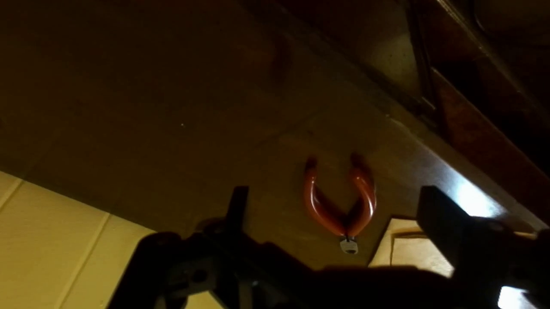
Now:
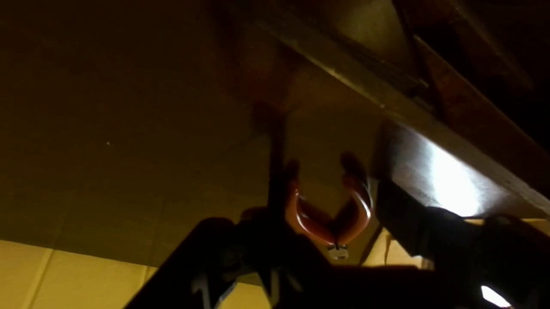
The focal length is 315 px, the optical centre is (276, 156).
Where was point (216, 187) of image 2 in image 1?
[249, 173]
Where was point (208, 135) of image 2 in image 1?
[251, 127]
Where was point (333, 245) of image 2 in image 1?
[344, 236]
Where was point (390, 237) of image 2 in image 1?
[394, 239]
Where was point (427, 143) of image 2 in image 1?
[427, 151]
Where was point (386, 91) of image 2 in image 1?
[390, 104]
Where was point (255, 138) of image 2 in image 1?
[287, 132]
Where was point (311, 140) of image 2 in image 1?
[330, 139]
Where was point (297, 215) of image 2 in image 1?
[312, 202]
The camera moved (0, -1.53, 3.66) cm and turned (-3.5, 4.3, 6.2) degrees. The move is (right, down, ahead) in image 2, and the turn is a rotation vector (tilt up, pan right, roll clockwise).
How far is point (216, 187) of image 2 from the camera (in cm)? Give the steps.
Match in image 1: (249, 173)
Lens distortion: small
Corrected for the turn = (249, 173) rotated by (3.5, -4.3, -6.2) degrees = (226, 158)
Parallax in y = 158 − 187 = -29 px
Pixels from centre = 158 − 156 = 2 px
Depth = (focal length × move down − pixels from centre × move ahead) / parallax = (315 × (-1.53) − 2 × 3.66) / (-29) = (-481.95 − 7.32) / (-29) = -489.27 / (-29) = 16.9 cm
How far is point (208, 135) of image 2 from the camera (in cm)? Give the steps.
Match in image 1: (251, 127)
Lens distortion: small
Corrected for the turn = (251, 127) rotated by (3.5, -4.3, -6.2) degrees = (223, 111)
Parallax in y = 111 − 135 = -24 px
Pixels from centre = 111 − 156 = -45 px
Depth = (focal length × move down − pixels from centre × move ahead) / parallax = (315 × (-1.53) − (-45) × 3.66) / (-24) = (-481.95 − (-164.7)) / (-24) = -317.25 / (-24) = 13.2 cm
